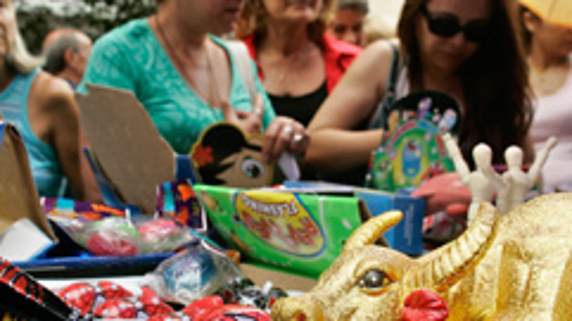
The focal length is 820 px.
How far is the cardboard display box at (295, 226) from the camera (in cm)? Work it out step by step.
Edges: (213, 229), (423, 238)
Physical size ≈ 28.3 cm
Size in pixels = √((423 - 213)² + (238 - 229)²) = 210 px
Depth = focal length × physical size / size in pixels = 820 × 28.3 / 210 = 110.5 cm
